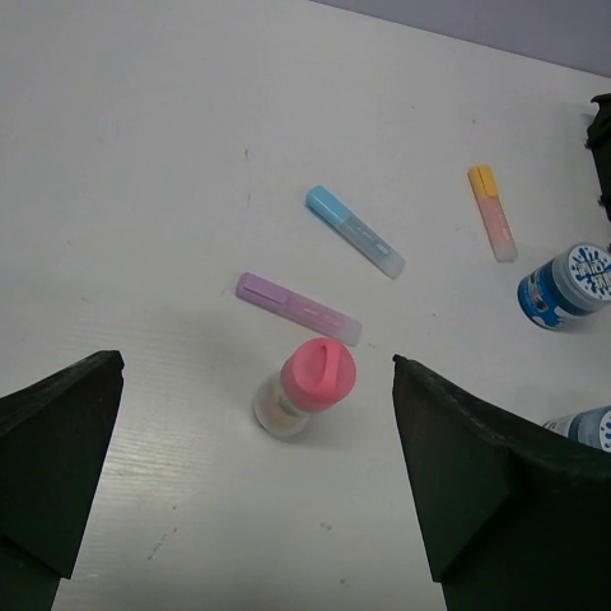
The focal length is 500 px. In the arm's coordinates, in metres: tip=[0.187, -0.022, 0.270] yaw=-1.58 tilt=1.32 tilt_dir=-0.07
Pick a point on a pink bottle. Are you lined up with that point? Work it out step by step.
Pink bottle: at (318, 374)
Going straight down, the gripper lands at: (188, 471)
Offset right in the image ~ 0.064 m
Offset up in the image ~ 0.043 m
Image right, in the arm's axes = (cos(yaw), sin(yaw)) = (cos(-1.58), sin(-1.58)) = (-0.009, -1.000)
Image up, in the arm's axes = (-sin(yaw), cos(yaw)) = (1.000, -0.009)
Move = offset right * image right + offset up * image up = 0.064 * (-0.009, -1.000) + 0.043 * (1.000, -0.009) = (0.042, -0.064) m
Target = tip + move = (0.187, -0.022) + (0.042, -0.064) = (0.229, -0.086) m
Length of the move = sqrt(0.042**2 + (-0.064)**2) = 0.077 m
Lined up (within 0.02 m)? 0.077 >= 0.02, so no
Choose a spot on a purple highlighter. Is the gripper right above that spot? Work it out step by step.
Purple highlighter: at (253, 289)
Going straight down, the gripper lands at: (188, 471)
Offset right in the image ~ 0.044 m
Offset up in the image ~ 0.152 m
Image right, in the arm's axes = (cos(yaw), sin(yaw)) = (cos(-1.58), sin(-1.58)) = (-0.009, -1.000)
Image up, in the arm's axes = (-sin(yaw), cos(yaw)) = (1.000, -0.009)
Move = offset right * image right + offset up * image up = 0.044 * (-0.009, -1.000) + 0.152 * (1.000, -0.009) = (0.152, -0.045) m
Target = tip + move = (0.187, -0.022) + (0.152, -0.045) = (0.339, -0.067) m
Length of the move = sqrt(0.152**2 + (-0.045)**2) = 0.159 m
Lined up (within 0.02 m)? 0.159 >= 0.02, so no
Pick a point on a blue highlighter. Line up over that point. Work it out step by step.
Blue highlighter: at (321, 203)
Going straight down, the gripper lands at: (188, 471)
Offset right in the image ~ 0.107 m
Offset up in the image ~ 0.253 m
Image right, in the arm's axes = (cos(yaw), sin(yaw)) = (cos(-1.58), sin(-1.58)) = (-0.009, -1.000)
Image up, in the arm's axes = (-sin(yaw), cos(yaw)) = (1.000, -0.009)
Move = offset right * image right + offset up * image up = 0.107 * (-0.009, -1.000) + 0.253 * (1.000, -0.009) = (0.252, -0.109) m
Target = tip + move = (0.187, -0.022) + (0.252, -0.109) = (0.439, -0.131) m
Length of the move = sqrt(0.252**2 + (-0.109)**2) = 0.275 m
Lined up before moving (within 0.02 m)? 0.275 >= 0.02, so no
